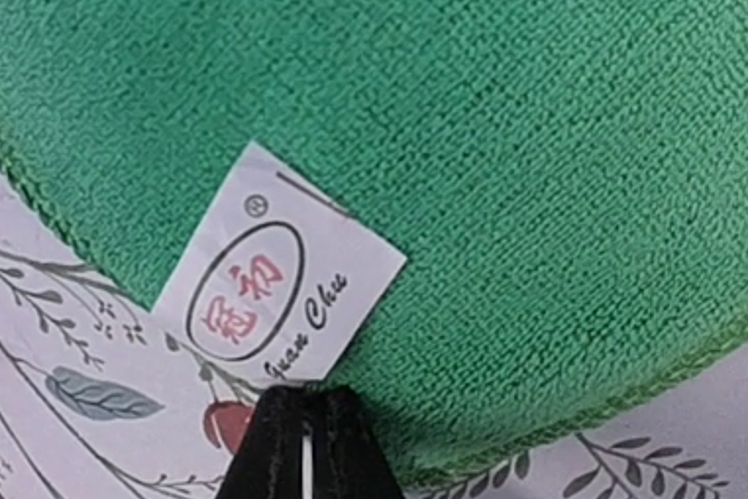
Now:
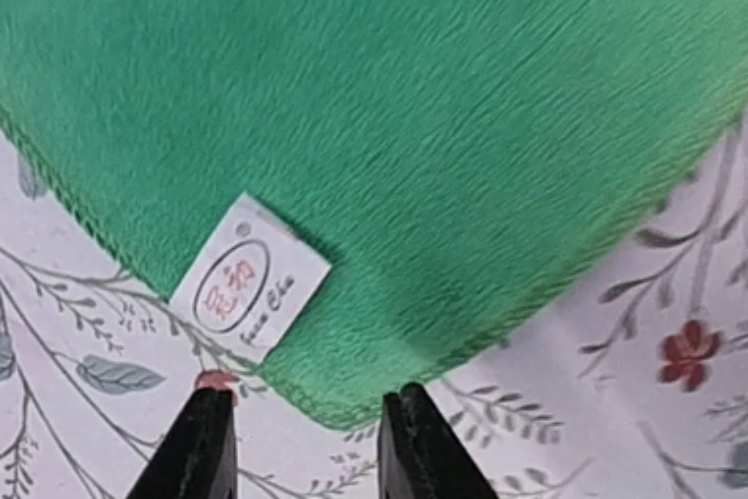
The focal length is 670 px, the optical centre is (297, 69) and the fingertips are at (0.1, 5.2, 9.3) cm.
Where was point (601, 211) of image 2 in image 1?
out of view
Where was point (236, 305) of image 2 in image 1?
[255, 323]
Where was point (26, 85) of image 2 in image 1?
out of view
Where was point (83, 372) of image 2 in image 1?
[54, 387]
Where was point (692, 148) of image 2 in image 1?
out of view
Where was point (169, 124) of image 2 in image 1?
[135, 31]
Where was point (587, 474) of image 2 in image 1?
out of view
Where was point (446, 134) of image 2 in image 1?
[606, 56]
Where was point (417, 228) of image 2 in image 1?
[550, 215]
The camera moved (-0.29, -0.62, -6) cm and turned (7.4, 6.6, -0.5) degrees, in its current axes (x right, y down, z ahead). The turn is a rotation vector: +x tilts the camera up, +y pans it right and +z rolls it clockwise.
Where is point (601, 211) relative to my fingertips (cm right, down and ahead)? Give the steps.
Match in image 1: out of view, so can't triangulate
Estimated depth ≈ 12.9 cm
Right of the camera ≈ 6.4 cm
Down from the camera ≈ 3.0 cm
From the fingertips = (right, down, depth) - fingertips = (6.4, 3.0, 12.9) - (0.1, 5.2, 9.3) = (6.3, -2.2, 3.6) cm
Between the fingers? no
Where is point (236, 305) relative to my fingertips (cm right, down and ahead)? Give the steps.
Match in image 1: (255, 323)
Lens distortion: small
Without the rotation = (255, 323) rotated by (-7.4, -6.6, 0.5) degrees = (169, 432)
Disparity in y = 432 - 305 = 127 px
Pixels from centre = 432 - 69 = 363 px
Depth = (focal length * move down - pixels from centre * move ahead) / disparity = (670 * (-0.62) - 363 * (-6)) / 127 = (-415.4 - (-2178)) / 127 = 1762.6 / 127 = 13.9 cm
Right of the camera ≈ -1.3 cm
Down from the camera ≈ 5.1 cm
From the fingertips = (right, down, depth) - fingertips = (-1.3, 5.1, 13.9) - (0.1, 5.2, 9.3) = (-1.4, -0.1, 4.6) cm
Between the fingers? no
